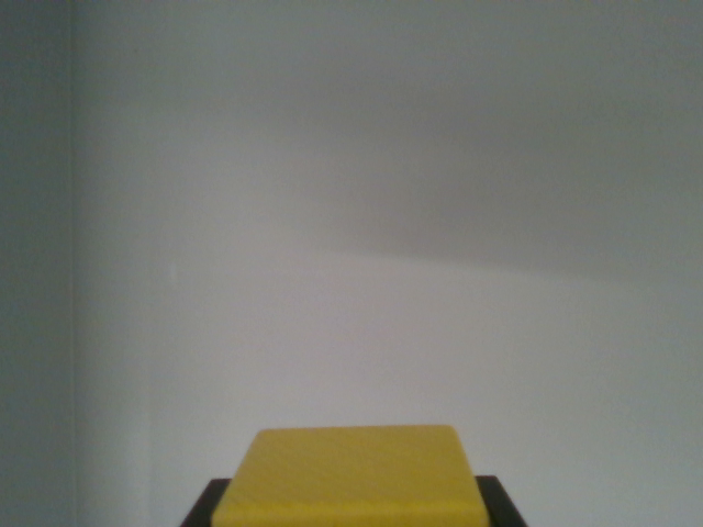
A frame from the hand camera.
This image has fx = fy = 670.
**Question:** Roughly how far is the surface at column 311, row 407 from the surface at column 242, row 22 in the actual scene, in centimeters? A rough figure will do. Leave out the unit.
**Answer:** 17

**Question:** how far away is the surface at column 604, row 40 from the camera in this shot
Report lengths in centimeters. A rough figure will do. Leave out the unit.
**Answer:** 28

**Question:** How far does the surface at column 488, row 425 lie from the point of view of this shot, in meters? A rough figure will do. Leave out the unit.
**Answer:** 0.29

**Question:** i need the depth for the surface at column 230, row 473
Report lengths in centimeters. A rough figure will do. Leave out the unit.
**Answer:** 30

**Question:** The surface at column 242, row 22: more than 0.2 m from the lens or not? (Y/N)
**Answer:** Y

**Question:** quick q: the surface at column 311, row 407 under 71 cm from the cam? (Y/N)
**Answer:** Y

